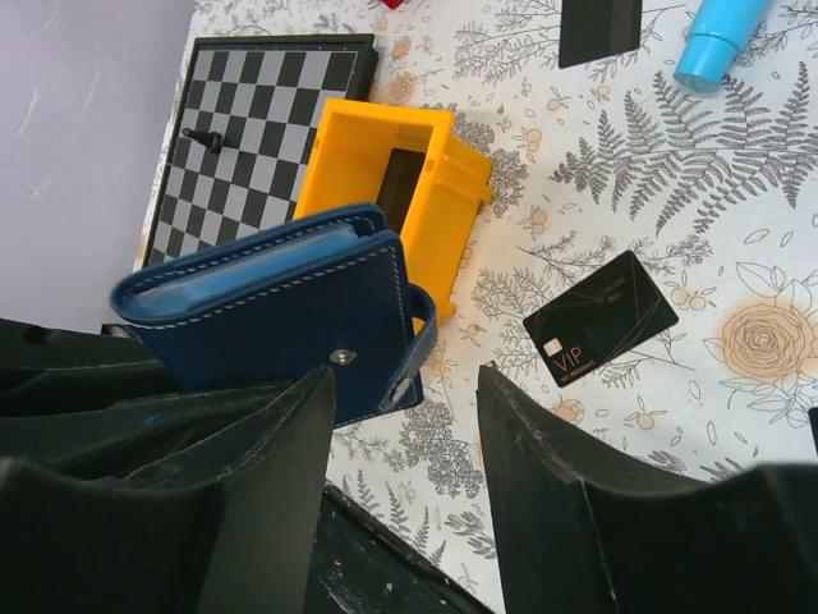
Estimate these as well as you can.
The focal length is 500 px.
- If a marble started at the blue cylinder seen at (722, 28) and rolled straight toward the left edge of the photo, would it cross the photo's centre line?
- yes
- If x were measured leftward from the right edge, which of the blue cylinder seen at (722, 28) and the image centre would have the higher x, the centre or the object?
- the centre
